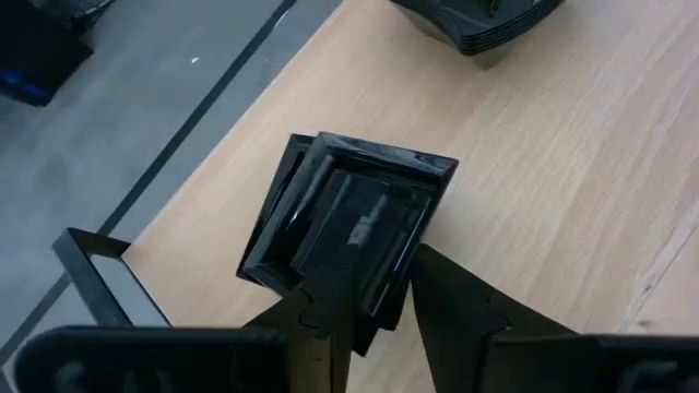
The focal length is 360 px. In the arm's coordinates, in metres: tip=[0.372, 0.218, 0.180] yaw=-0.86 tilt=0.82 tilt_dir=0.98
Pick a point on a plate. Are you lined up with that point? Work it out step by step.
Plate: at (350, 218)
Where the gripper would land if lowered vertically: (385, 261)
Error right in the image: about -0.009 m
Error up in the image: about 0.012 m
Image right, in the arm's axes = (cos(yaw), sin(yaw)) = (cos(-0.86), sin(-0.86)) = (0.652, -0.758)
Image up, in the arm's axes = (-sin(yaw), cos(yaw)) = (0.758, 0.652)
Move = error right * image right + error up * image up = -0.009 * (0.652, -0.758) + 0.012 * (0.758, 0.652) = (0.003, 0.015) m
Goal = tip + move = (0.372, 0.218) + (0.003, 0.015) = (0.375, 0.233) m
Distance to move = sqrt(0.003^2 + 0.015^2) = 0.015 m
Lined up (within 0.02 m)? 0.015 < 0.02, so yes
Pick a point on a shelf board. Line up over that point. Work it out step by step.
Shelf board: at (568, 142)
Where the gripper would land if lowered vertically: (385, 261)
Error right in the image: about 0.069 m
Error up in the image: about 0.050 m
Image right, in the arm's axes = (cos(yaw), sin(yaw)) = (cos(-0.86), sin(-0.86)) = (0.652, -0.758)
Image up, in the arm's axes = (-sin(yaw), cos(yaw)) = (0.758, 0.652)
Move = error right * image right + error up * image up = 0.069 * (0.652, -0.758) + 0.050 * (0.758, 0.652) = (0.083, -0.020) m
Goal = tip + move = (0.372, 0.218) + (0.083, -0.020) = (0.455, 0.198) m
Distance to move = sqrt(0.083^2 + (-0.020)^2) = 0.085 m
Lined up before moving (within 0.02 m)? 0.085 >= 0.02, so no
